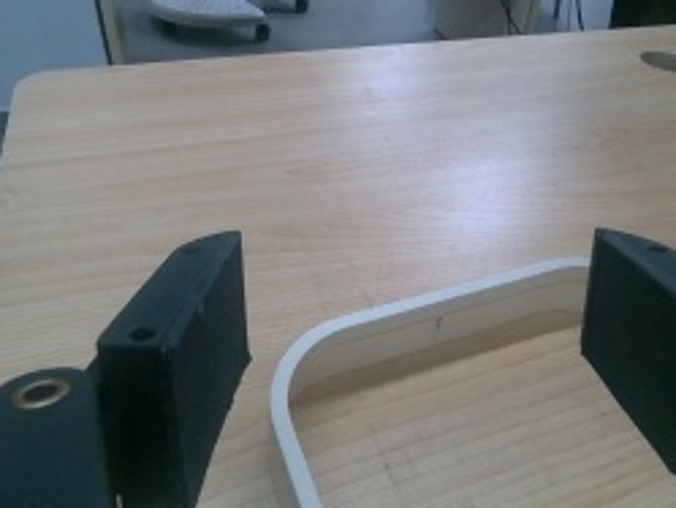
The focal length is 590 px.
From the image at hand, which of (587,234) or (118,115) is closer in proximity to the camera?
(587,234)

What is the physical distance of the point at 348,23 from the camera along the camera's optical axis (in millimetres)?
2125

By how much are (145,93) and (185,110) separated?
0.040 metres

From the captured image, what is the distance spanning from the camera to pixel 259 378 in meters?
0.243

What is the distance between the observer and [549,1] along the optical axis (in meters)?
1.942

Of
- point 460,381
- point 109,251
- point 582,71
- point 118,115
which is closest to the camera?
point 460,381

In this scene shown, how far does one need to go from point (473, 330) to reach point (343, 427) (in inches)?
3.00

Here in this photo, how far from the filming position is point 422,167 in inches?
14.56

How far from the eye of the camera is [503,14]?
1.675 metres

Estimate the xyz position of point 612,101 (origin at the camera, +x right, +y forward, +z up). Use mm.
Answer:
(217, 456, 120)

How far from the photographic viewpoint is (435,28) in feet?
7.046

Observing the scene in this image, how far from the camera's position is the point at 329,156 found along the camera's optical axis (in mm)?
376

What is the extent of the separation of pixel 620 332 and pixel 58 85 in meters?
0.441

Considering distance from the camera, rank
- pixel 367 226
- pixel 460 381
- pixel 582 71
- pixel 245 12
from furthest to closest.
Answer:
pixel 245 12 → pixel 582 71 → pixel 367 226 → pixel 460 381

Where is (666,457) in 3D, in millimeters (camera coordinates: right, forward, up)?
(45, 80, -28)

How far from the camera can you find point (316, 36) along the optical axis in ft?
6.626

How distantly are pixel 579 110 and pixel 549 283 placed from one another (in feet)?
0.786

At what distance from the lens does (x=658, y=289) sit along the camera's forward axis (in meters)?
0.081

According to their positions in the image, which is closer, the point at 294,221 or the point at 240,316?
the point at 240,316

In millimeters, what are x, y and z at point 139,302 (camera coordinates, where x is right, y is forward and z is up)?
(-26, 79, -6)

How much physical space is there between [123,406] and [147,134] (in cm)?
34.1

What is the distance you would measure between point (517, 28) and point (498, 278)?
163.2cm

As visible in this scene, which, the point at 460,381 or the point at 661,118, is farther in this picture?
the point at 661,118
